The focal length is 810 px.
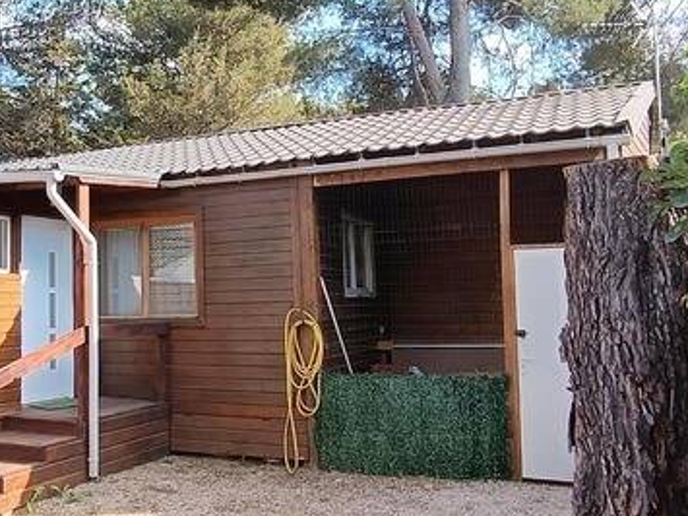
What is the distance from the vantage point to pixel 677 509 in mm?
3567

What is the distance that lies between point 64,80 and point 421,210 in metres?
5.16

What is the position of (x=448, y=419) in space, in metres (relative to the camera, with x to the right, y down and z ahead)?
(0.77, 1.23, 6.39)

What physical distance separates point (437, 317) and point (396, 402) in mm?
2808

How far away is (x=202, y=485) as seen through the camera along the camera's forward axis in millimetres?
5951

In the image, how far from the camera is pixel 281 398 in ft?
22.1

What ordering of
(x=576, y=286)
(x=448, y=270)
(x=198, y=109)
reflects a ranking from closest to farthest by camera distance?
(x=576, y=286) < (x=448, y=270) < (x=198, y=109)

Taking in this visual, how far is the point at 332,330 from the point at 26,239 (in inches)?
108

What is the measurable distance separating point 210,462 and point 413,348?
125 inches

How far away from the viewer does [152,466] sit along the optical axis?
657 centimetres

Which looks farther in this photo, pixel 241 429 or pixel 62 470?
pixel 241 429

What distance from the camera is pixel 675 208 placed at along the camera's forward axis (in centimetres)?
385

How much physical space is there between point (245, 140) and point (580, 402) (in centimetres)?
611

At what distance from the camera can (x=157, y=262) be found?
741 cm

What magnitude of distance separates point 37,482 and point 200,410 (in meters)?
1.89

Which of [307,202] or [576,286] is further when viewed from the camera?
[307,202]

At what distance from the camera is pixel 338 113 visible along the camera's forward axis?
1589 centimetres

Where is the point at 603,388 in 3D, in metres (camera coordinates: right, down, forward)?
(1.07, 0.55, 3.65)

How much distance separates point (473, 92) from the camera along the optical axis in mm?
12558

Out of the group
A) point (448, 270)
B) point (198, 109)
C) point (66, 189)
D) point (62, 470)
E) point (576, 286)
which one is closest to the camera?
point (576, 286)

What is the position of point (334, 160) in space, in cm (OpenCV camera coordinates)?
(-10, -78, 657)

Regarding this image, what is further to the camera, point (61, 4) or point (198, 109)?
point (198, 109)

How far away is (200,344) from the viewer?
7.05m
